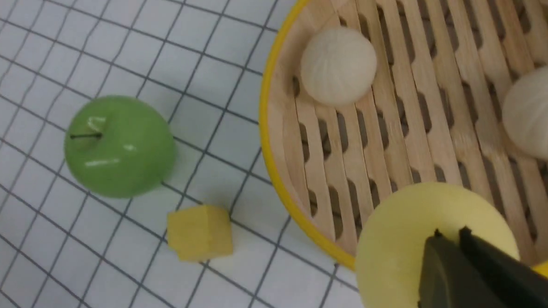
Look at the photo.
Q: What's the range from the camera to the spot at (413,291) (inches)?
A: 4.4 inches.
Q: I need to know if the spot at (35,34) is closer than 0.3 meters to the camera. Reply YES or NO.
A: NO
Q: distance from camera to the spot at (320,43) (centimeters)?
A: It's roughly 27.9 centimeters from the lens.
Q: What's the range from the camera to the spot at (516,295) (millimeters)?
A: About 82 millimeters.
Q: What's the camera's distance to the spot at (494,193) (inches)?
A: Estimated at 9.9 inches.
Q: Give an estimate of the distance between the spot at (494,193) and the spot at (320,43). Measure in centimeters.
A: About 14.3 centimeters apart.
